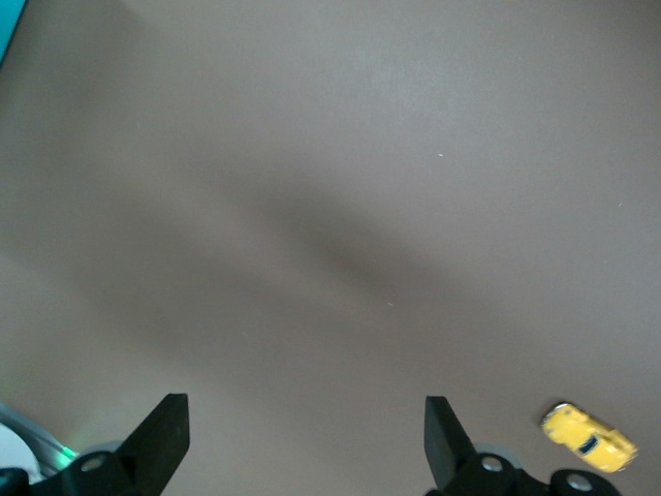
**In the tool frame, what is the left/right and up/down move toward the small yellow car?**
29.9 centimetres right, 17.2 centimetres down

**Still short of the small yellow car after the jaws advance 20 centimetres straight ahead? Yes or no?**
yes

